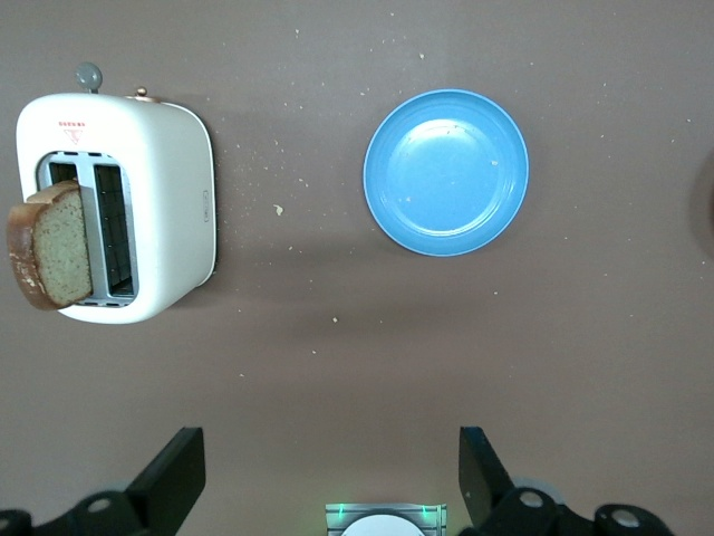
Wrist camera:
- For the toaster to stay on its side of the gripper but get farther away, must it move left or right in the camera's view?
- left
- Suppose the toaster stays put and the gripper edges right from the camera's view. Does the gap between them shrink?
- no
